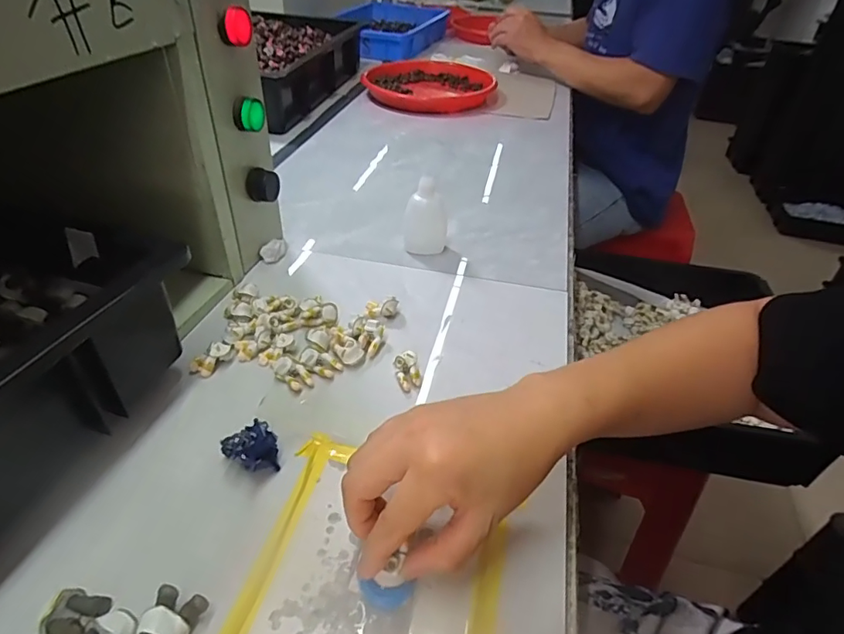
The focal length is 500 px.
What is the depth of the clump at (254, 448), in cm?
32.3
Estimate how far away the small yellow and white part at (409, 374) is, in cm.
39.0
